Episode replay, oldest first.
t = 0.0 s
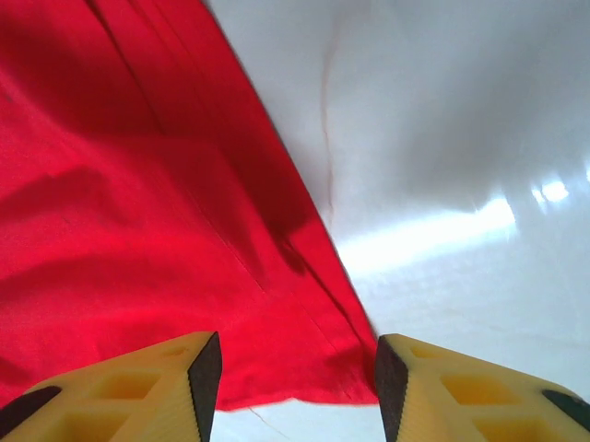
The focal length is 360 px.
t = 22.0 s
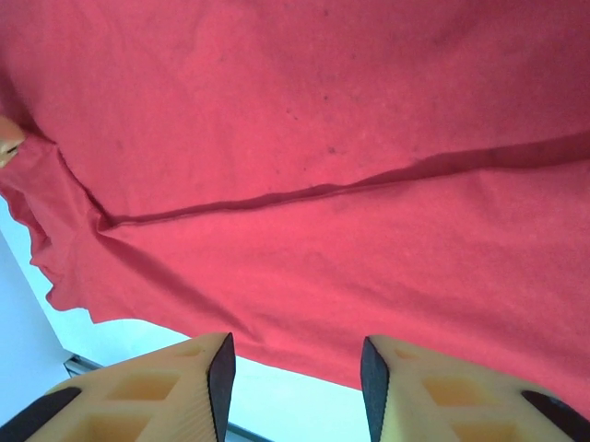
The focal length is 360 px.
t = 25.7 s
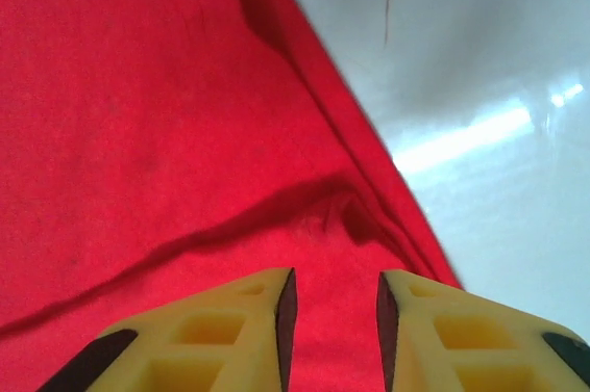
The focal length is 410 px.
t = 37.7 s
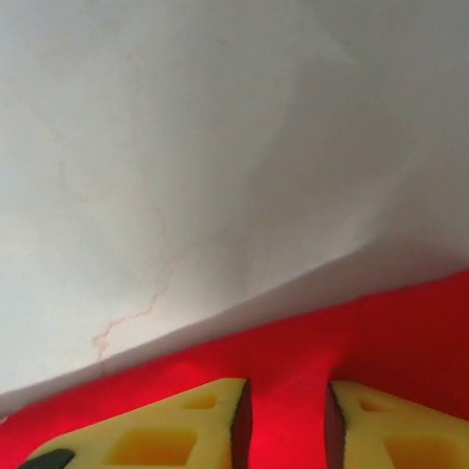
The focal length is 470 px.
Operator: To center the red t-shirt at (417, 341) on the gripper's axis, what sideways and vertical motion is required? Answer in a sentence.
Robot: Move 2.2cm to the right and 1.9cm up.
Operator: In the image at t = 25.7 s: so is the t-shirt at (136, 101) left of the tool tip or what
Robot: yes
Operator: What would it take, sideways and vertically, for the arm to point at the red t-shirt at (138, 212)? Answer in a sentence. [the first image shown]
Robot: Adjust 6.6cm to the left and 0.8cm up.
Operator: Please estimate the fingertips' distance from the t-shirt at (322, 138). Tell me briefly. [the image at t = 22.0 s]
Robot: 10.6cm, roughly.
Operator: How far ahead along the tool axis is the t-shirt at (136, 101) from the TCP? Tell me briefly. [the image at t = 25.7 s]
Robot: 5.4cm or so.
